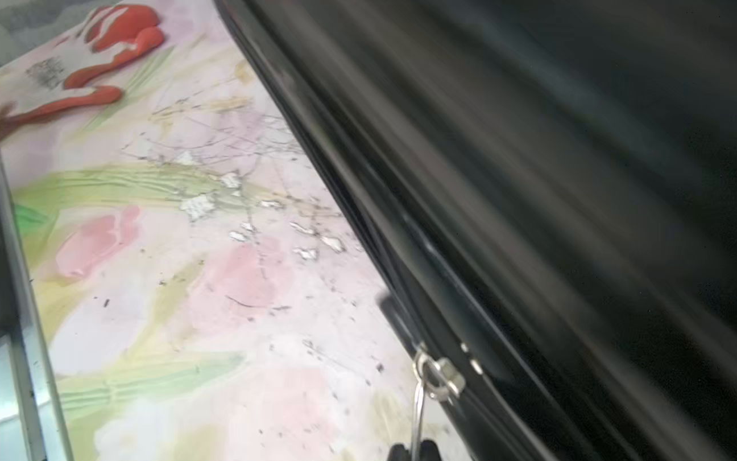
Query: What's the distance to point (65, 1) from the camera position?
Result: 518 millimetres or so.
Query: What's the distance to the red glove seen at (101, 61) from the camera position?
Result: 422 millimetres or so.
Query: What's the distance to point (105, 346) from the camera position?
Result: 266 millimetres or so.
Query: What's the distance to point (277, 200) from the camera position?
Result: 298 millimetres or so.
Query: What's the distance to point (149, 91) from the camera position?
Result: 402 millimetres or so.
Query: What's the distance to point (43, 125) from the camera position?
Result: 407 millimetres or so.
